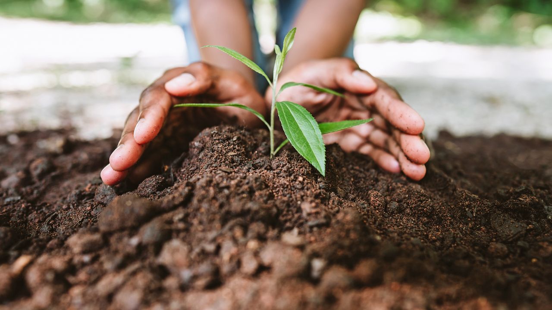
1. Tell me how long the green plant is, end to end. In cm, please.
Looks like 10.6 centimetres.
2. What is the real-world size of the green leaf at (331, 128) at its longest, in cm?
Around 7.2 centimetres long.
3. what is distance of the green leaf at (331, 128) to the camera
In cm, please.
I'd estimate 31.8 centimetres.
